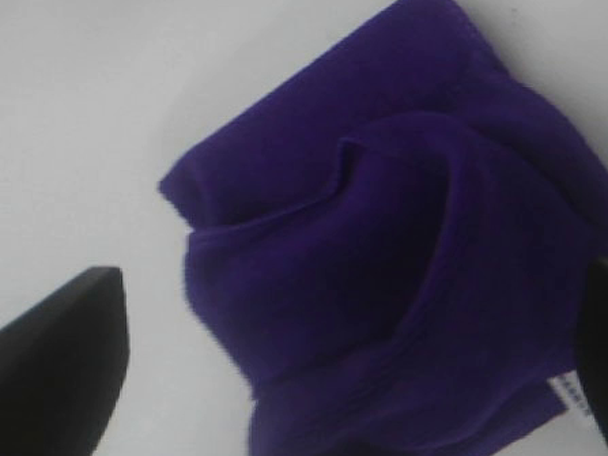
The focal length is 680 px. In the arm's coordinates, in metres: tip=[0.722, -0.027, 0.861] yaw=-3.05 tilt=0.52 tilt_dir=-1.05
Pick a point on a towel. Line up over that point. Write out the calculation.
Towel: at (403, 283)
Going straight down, the gripper lands at: (406, 271)
Error right in the picture: about -0.001 m
Error up in the picture: about -0.003 m
Picture right, in the arm's axes = (cos(yaw), sin(yaw)) = (cos(-3.05), sin(-3.05)) = (-0.996, -0.091)
Picture up, in the arm's axes = (-sin(yaw), cos(yaw)) = (0.091, -0.996)
Move = error right * picture right + error up * picture up = -0.001 * (-0.996, -0.091) + (-0.003) * (0.091, -0.996) = (0.001, 0.003) m
Target = tip + move = (0.722, -0.027) + (0.001, 0.003) = (0.723, -0.024) m
Length of the move = sqrt(0.001^2 + 0.003^2) = 0.003 m
Lined up before moving (within 0.02 m)? 0.003 < 0.02, so yes
